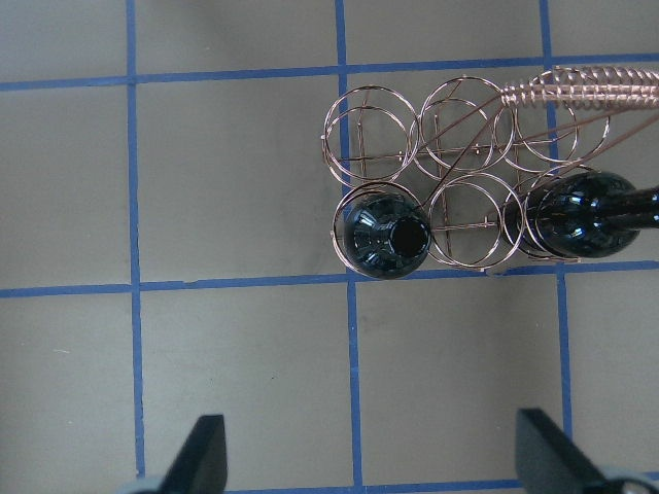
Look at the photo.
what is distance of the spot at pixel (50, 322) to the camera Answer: Measured from the camera, the spot at pixel (50, 322) is 21.2 inches away.
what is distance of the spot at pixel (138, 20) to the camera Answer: Measured from the camera, the spot at pixel (138, 20) is 21.5 inches away.
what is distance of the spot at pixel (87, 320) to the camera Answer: Measured from the camera, the spot at pixel (87, 320) is 21.2 inches away.
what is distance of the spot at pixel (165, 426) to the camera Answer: Measured from the camera, the spot at pixel (165, 426) is 21.1 inches away.
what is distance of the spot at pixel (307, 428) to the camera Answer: Measured from the camera, the spot at pixel (307, 428) is 21.1 inches away.
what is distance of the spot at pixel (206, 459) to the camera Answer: Measured from the camera, the spot at pixel (206, 459) is 4.8 inches away.
